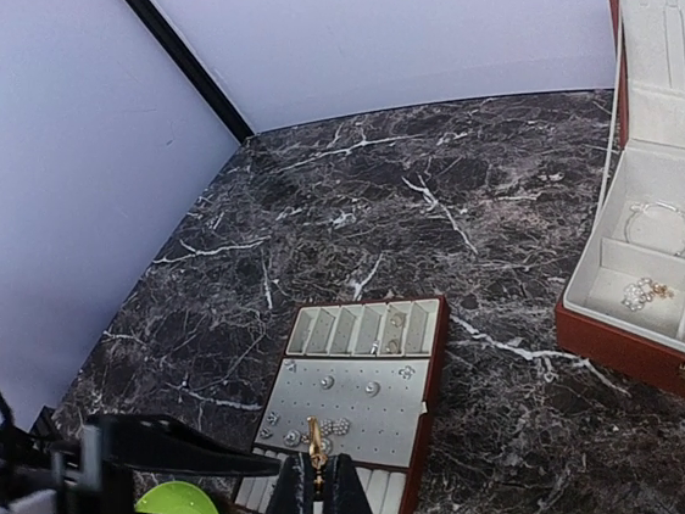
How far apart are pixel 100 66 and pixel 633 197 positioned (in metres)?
0.86

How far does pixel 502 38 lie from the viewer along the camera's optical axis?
49.0 cm

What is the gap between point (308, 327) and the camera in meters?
0.41

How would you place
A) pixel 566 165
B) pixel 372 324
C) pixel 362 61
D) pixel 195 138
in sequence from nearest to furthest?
1. pixel 372 324
2. pixel 566 165
3. pixel 362 61
4. pixel 195 138

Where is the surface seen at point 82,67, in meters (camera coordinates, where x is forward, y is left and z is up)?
(0.620, 0.481, 0.358)

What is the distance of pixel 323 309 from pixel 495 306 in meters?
0.17

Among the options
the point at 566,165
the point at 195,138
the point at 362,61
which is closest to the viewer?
the point at 566,165

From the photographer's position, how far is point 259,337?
0.46 meters

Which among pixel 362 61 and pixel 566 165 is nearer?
pixel 566 165

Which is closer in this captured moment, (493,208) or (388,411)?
(388,411)

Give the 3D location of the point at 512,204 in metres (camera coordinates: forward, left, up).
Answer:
(0.408, -0.177, 0.055)

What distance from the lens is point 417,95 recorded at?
642 mm

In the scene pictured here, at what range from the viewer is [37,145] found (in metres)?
0.57

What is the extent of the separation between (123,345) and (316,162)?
16.83 inches

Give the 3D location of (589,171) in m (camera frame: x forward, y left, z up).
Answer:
(0.381, -0.260, 0.090)

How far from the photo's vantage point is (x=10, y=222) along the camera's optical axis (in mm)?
548

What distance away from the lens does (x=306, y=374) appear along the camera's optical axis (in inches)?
14.47

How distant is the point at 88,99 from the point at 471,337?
2.456ft

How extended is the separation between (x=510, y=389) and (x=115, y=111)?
786mm

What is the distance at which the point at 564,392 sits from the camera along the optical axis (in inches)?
10.59

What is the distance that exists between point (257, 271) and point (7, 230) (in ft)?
1.49

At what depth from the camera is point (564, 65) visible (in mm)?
473
